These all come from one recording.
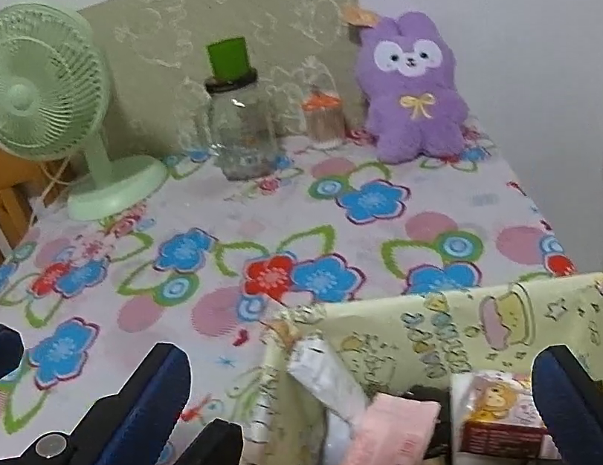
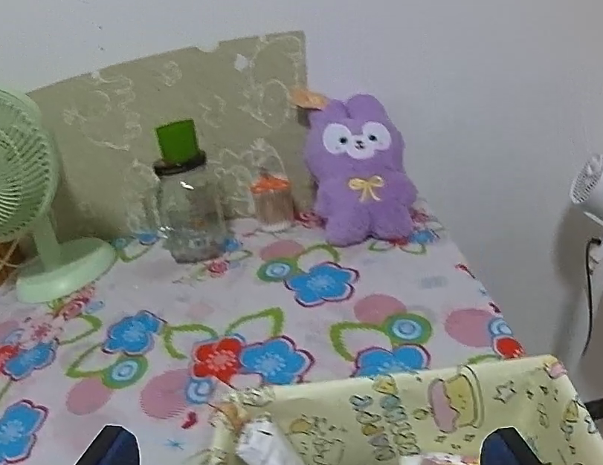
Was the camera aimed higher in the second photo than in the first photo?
yes
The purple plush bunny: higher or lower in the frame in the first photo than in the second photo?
higher
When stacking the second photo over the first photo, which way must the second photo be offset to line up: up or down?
up
